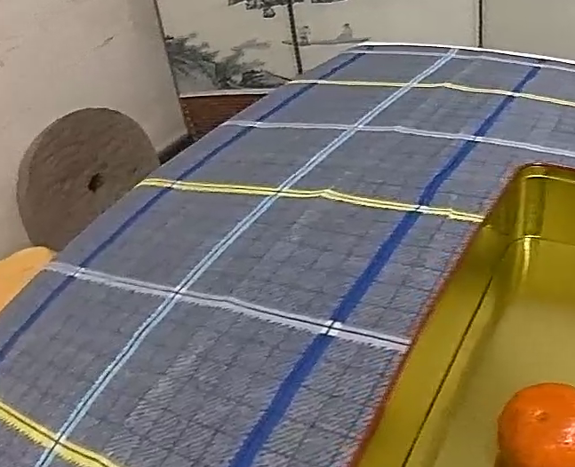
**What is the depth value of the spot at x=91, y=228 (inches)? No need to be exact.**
Somewhere near 17 inches.

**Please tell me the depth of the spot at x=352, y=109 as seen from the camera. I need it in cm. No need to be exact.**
Somewhere near 49 centimetres.

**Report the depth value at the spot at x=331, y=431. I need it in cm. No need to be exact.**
I'd estimate 21 centimetres.

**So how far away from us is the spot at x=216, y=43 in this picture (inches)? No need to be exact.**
Depth: 61 inches.

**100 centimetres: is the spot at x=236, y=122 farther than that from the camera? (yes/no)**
no

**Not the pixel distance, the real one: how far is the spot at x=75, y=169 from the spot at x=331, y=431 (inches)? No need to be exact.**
I get 57 inches.

